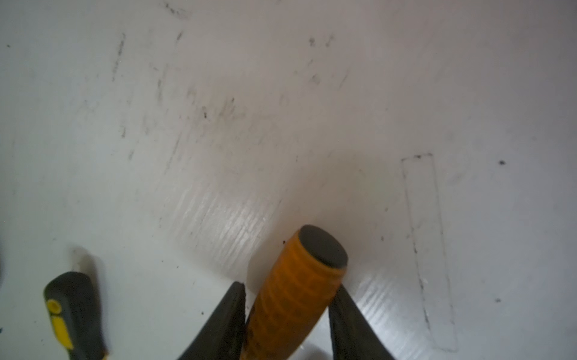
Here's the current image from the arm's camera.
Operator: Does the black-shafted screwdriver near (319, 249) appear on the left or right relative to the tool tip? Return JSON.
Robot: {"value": "right"}
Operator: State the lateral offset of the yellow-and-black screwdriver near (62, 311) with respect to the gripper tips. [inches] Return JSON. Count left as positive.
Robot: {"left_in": 4.5}
